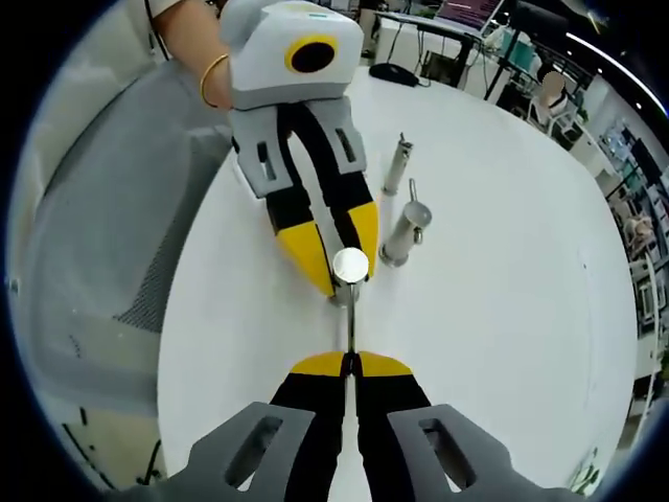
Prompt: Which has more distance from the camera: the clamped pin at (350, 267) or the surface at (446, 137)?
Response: the surface at (446, 137)

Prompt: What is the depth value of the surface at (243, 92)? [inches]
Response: about 3.4 inches

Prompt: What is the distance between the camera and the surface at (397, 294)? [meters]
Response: about 0.176 meters

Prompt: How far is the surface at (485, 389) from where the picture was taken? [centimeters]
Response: about 14.4 centimeters

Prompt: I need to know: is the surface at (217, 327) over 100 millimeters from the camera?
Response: yes

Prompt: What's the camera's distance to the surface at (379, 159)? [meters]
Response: about 0.239 meters

